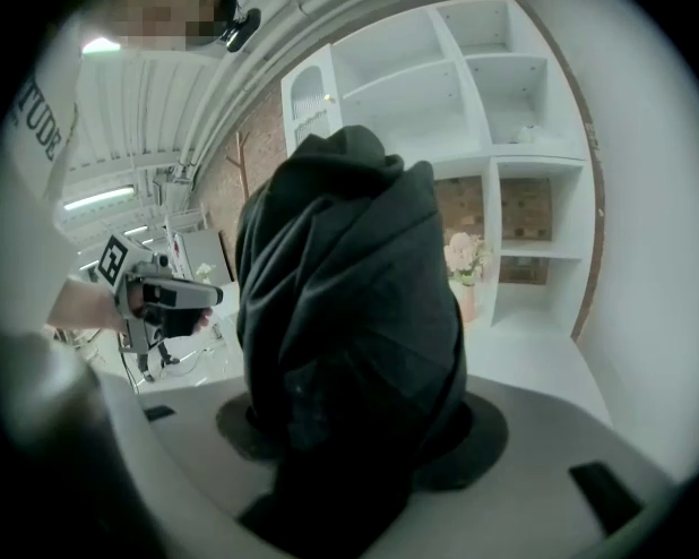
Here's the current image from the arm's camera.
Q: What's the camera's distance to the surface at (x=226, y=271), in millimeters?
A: The depth is 2186 millimeters.
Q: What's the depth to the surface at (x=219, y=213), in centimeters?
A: Looks like 201.4 centimeters.
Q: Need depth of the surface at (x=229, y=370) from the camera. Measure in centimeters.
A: Estimated at 135.9 centimeters.
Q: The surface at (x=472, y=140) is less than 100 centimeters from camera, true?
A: yes
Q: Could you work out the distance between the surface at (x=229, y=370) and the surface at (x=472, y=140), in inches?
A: Around 91.4 inches, point to point.
